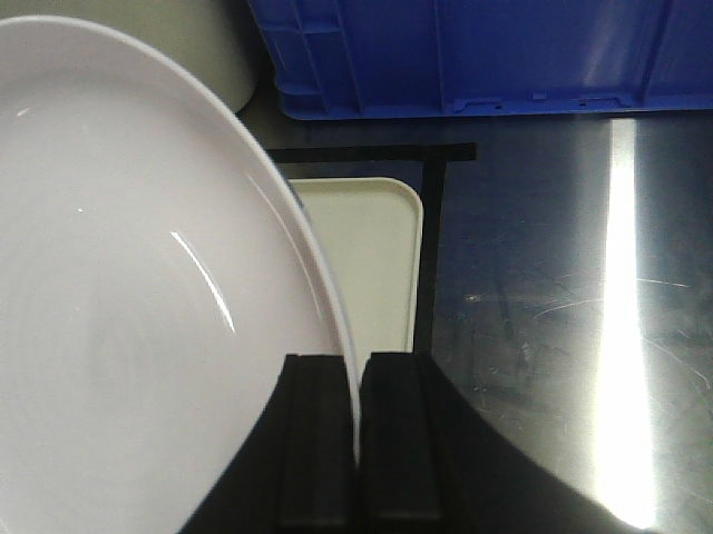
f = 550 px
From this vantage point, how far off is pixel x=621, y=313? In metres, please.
0.318m
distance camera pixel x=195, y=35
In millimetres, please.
399mm
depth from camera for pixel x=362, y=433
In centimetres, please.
9.1cm
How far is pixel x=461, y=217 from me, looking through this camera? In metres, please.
0.374m
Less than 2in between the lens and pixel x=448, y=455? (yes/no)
No
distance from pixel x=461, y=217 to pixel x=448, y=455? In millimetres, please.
305mm
